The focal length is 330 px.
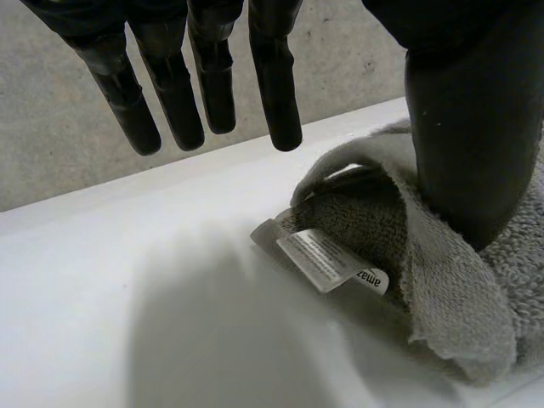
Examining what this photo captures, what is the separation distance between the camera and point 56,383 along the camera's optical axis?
0.685 ft

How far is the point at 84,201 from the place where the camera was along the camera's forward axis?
1.604 ft

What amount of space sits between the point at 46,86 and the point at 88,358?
442 millimetres

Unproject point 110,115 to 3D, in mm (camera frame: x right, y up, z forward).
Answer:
(-259, 146, 528)

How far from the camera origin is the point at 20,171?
0.515 metres

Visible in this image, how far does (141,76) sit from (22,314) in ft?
1.269

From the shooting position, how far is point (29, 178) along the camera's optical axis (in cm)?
52.2

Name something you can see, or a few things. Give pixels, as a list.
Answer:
- label (319,259)

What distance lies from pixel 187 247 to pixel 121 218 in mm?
140

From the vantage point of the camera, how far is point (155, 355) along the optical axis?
0.703ft

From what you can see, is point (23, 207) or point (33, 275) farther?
point (23, 207)

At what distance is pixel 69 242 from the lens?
37.3 cm

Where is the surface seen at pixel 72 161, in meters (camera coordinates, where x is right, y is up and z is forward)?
(-0.322, 0.074, 0.533)

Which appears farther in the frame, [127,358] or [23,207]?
[23,207]

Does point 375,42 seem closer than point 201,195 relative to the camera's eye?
No

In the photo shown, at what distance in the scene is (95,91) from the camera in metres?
0.513

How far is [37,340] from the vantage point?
0.243 meters

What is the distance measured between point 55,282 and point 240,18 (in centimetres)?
47.0
